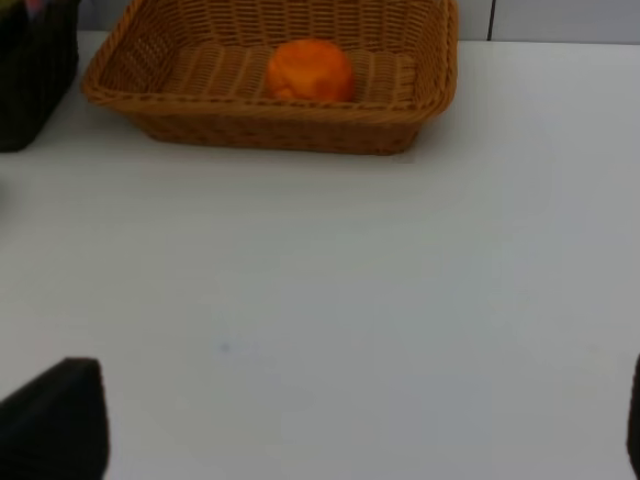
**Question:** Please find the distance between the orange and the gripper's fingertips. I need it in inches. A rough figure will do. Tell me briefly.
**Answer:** 17 in away.

